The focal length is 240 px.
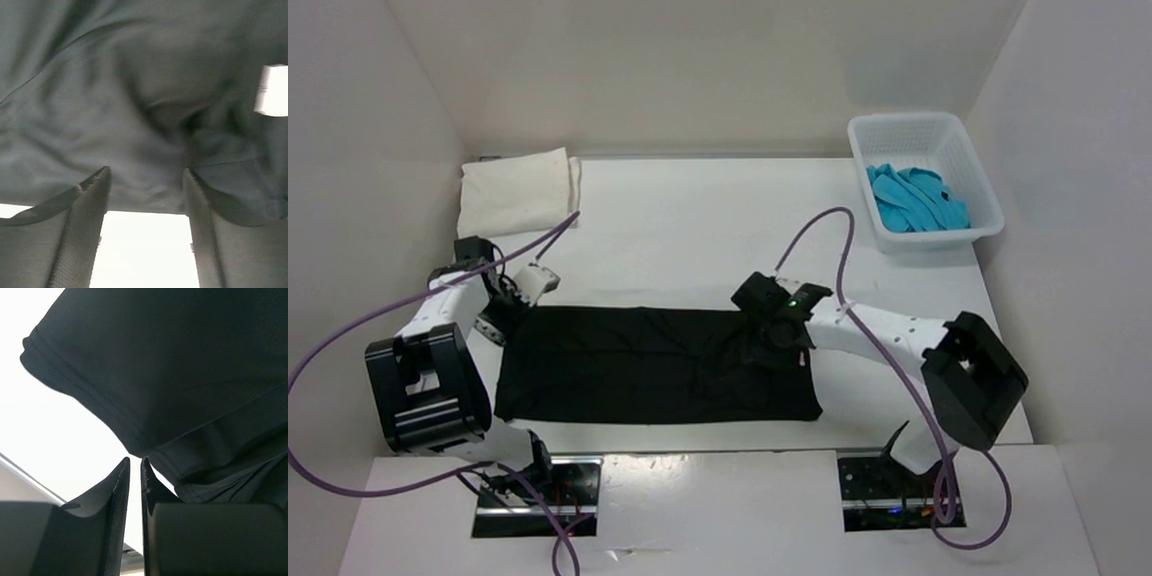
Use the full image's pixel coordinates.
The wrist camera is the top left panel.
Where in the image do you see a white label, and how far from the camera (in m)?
[285, 90], 0.136 m

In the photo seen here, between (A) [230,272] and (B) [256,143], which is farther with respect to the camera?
(B) [256,143]

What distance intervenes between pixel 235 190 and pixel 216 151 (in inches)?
1.68

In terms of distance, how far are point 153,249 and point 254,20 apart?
23.2 centimetres

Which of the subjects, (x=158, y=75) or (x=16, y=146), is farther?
(x=16, y=146)

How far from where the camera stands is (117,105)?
16.4 cm

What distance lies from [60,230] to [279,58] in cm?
13.8

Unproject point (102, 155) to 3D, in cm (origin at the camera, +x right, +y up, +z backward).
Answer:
(-3.2, -0.9, -18.8)

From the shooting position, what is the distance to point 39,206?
90 mm

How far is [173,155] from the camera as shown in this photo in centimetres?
17.8

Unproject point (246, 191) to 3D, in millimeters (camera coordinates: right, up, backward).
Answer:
(83, -38, -186)

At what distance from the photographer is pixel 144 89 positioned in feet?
0.500

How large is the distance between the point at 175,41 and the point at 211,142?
72 millimetres

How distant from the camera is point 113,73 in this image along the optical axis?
5.94 inches

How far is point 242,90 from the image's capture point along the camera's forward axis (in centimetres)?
14.1

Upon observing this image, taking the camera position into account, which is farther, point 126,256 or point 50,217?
point 126,256

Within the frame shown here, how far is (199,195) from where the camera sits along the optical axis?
9.8 centimetres

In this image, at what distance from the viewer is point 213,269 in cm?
7.3
